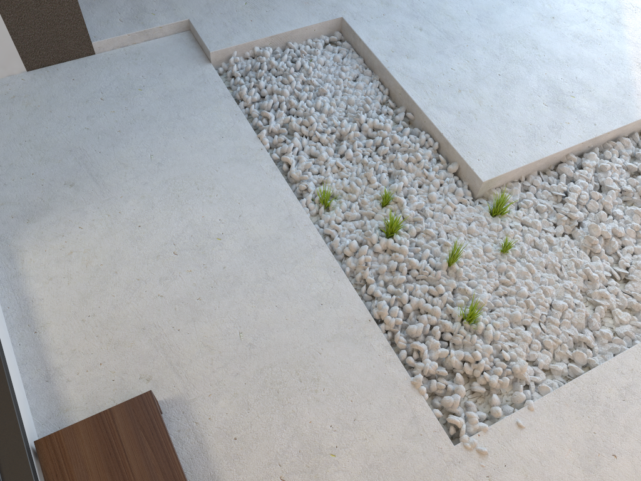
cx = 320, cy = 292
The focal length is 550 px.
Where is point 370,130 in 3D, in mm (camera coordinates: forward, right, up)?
(2472, 223, 725)

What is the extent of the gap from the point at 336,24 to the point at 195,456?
2201 millimetres

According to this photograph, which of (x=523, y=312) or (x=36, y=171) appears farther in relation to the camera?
(x=36, y=171)

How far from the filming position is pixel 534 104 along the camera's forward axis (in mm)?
2520

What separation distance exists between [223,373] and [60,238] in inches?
32.8

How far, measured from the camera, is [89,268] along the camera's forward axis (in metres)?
2.01

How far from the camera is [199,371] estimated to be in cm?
183

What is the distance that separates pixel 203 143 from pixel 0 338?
1114 mm

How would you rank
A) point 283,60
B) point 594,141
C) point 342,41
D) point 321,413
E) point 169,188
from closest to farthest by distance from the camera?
point 321,413
point 169,188
point 594,141
point 283,60
point 342,41

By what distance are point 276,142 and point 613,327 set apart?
154cm

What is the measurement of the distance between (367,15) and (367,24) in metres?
0.08

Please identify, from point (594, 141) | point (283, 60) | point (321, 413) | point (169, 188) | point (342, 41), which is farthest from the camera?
point (342, 41)

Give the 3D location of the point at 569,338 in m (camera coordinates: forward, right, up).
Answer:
(2.01, 0.91, -0.17)

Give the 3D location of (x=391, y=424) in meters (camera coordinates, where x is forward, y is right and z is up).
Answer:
(1.78, 0.23, -0.43)

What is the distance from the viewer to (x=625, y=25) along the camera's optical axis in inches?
113

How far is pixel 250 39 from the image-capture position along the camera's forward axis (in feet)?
8.63

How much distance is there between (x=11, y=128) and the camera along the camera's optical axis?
2330 mm

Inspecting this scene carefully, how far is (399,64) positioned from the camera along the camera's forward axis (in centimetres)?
261

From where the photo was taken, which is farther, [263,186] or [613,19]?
[613,19]

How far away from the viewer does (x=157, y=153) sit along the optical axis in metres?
2.31

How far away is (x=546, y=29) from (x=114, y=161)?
7.28ft

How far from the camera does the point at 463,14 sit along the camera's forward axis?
2.84m

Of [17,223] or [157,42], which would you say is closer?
[17,223]
